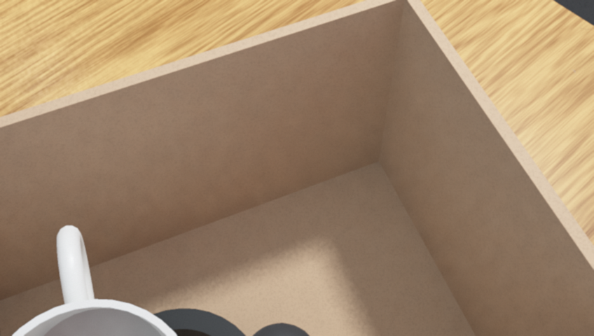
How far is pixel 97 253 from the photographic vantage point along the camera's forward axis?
1.387 feet

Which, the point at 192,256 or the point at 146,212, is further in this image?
the point at 192,256

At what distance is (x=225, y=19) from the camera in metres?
0.555

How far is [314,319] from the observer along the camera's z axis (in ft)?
1.348

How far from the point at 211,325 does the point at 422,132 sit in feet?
0.551

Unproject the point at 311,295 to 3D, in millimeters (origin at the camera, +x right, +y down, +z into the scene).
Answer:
(10, 86, 419)

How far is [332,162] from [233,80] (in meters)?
0.136

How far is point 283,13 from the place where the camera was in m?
0.557

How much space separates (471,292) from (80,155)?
0.798ft

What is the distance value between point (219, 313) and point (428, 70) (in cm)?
21.0

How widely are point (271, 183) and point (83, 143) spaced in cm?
14.8

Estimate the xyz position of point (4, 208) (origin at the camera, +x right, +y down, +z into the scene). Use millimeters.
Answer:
(-161, 22, 344)

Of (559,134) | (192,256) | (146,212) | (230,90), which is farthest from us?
(559,134)

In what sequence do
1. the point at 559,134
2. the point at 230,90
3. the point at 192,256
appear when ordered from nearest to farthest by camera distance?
the point at 230,90
the point at 192,256
the point at 559,134

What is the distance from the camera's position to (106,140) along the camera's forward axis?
1.081 feet

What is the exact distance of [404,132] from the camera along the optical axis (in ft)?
1.306

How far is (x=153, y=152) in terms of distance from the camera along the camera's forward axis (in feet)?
1.162

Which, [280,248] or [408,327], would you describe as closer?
[408,327]

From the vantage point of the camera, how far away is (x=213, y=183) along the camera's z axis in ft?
1.335

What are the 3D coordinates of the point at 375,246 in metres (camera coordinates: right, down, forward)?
(0.055, 0.055, 0.436)

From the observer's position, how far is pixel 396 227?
443 mm

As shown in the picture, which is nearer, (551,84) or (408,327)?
(408,327)

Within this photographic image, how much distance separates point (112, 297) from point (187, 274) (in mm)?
52
